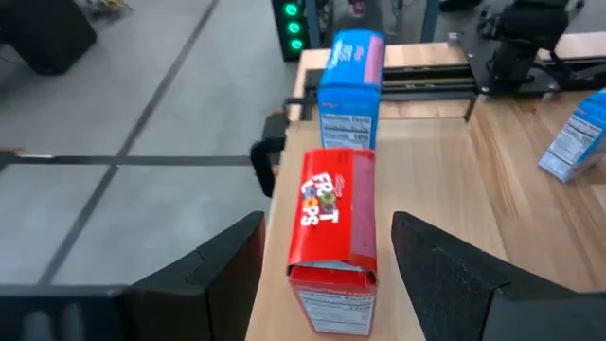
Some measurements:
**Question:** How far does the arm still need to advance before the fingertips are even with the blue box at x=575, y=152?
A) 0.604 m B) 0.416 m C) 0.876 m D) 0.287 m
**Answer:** D

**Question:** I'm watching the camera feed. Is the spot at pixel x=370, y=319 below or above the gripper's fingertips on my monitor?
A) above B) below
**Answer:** B

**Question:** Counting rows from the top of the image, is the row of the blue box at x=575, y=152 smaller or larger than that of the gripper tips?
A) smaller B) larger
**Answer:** A

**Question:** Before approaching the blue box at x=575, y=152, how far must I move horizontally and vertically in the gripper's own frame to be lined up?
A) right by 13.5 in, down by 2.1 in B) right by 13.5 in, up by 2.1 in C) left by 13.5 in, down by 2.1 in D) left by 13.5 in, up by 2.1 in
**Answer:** A

